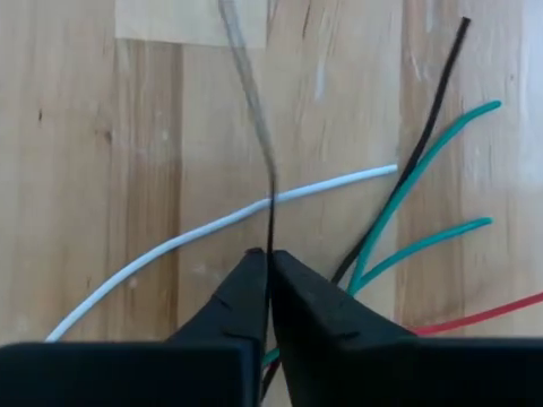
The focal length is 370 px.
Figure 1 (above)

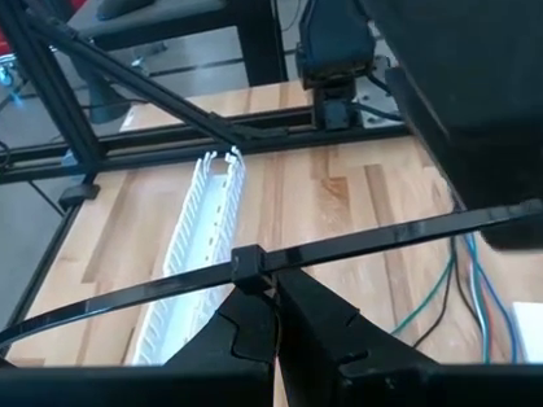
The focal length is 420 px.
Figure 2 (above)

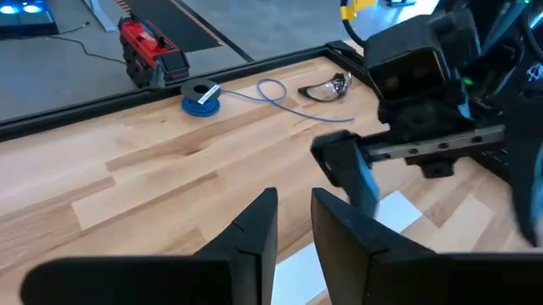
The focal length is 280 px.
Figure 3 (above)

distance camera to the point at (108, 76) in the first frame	8.9 cm
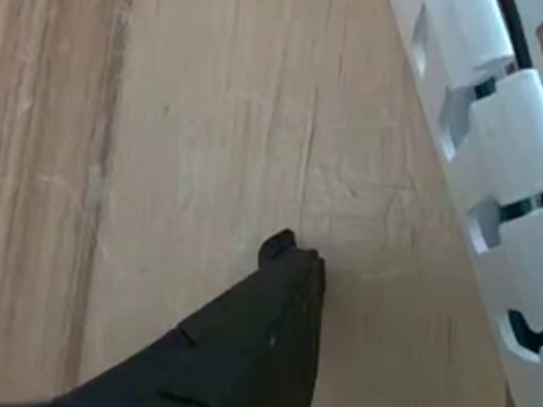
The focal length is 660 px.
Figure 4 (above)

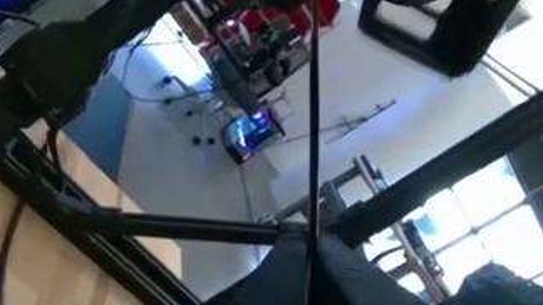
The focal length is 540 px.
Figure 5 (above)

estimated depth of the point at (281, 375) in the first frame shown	10.3 cm
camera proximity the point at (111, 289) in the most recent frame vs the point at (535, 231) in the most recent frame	the point at (111, 289) in the most recent frame
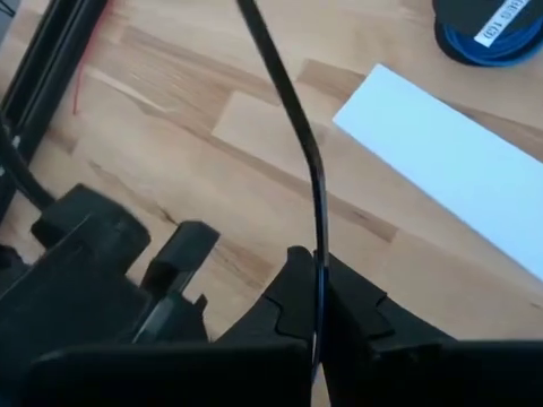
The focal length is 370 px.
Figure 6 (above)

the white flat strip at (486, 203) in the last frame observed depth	21.1 cm
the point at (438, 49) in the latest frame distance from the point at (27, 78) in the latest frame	44.4 cm
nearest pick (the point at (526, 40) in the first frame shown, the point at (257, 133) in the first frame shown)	the point at (257, 133) in the first frame shown
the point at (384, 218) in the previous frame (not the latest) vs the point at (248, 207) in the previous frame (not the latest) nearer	the point at (384, 218) in the previous frame (not the latest)
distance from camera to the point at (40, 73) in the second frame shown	50.3 cm
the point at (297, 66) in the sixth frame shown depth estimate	29.2 cm
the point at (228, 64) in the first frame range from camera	9.7 cm
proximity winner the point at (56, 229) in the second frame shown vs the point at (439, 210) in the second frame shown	the point at (439, 210) in the second frame shown
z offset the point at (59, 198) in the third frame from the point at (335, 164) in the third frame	10.7 cm
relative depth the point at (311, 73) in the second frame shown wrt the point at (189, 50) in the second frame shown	-237.8 cm
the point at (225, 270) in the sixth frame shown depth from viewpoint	28.6 cm
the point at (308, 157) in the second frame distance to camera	56.5 cm
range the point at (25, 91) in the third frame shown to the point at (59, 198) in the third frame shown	176.8 cm
